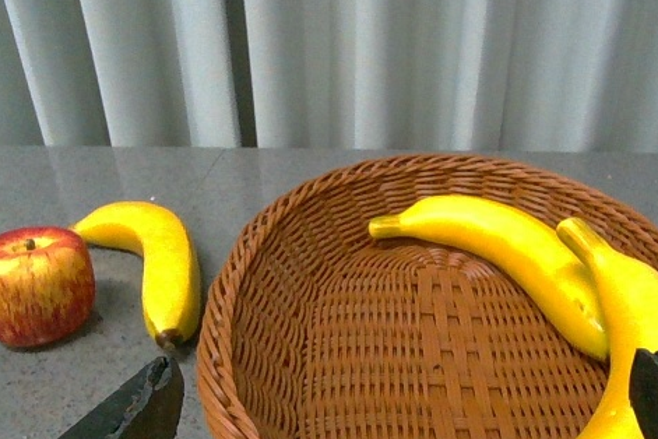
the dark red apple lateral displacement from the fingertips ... 0.190 m to the left
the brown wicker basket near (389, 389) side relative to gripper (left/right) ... Right
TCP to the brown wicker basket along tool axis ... 0.143 m
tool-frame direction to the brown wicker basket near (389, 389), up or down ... Down
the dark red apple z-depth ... 0.320 m
